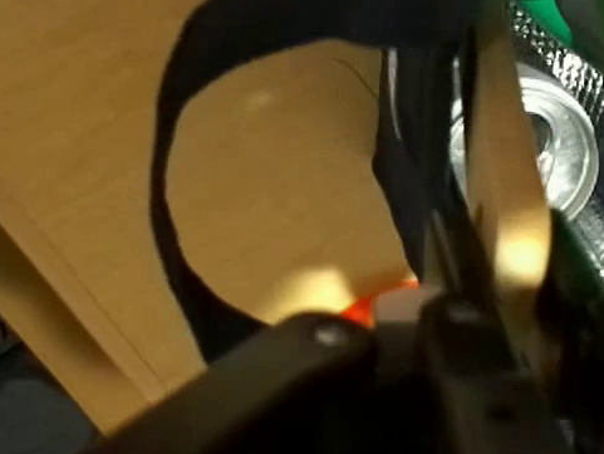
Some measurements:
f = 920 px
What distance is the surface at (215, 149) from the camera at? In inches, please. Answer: 18.4 inches
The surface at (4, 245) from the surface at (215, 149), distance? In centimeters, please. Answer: 19.1 centimeters
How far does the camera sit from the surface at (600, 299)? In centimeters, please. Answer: 13.1 centimeters
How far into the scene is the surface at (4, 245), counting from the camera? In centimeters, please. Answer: 58.4 centimeters
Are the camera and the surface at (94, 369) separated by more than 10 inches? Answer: yes
